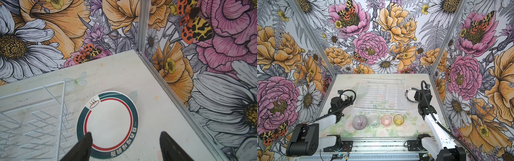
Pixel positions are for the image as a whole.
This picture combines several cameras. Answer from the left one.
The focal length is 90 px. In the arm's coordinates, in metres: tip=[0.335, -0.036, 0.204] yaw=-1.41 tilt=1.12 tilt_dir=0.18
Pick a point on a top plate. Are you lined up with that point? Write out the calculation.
Top plate: pixel (108, 122)
Going straight down, the gripper lands at: (128, 149)
Offset right in the image ≈ -0.059 m
Offset up in the image ≈ 0.067 m
Image right, in the arm's axes = (cos(yaw), sin(yaw)) = (cos(-1.41), sin(-1.41)) = (0.160, -0.987)
Image up, in the arm's axes = (-sin(yaw), cos(yaw)) = (0.987, 0.160)
Move = offset right * image right + offset up * image up = -0.059 * (0.160, -0.987) + 0.067 * (0.987, 0.160) = (0.057, 0.069) m
Goal = tip + move = (0.335, -0.036) + (0.057, 0.069) = (0.392, 0.033) m
Length of the move = sqrt(0.057^2 + 0.069^2) = 0.089 m
Lined up (within 0.02 m)? 0.089 >= 0.02, so no
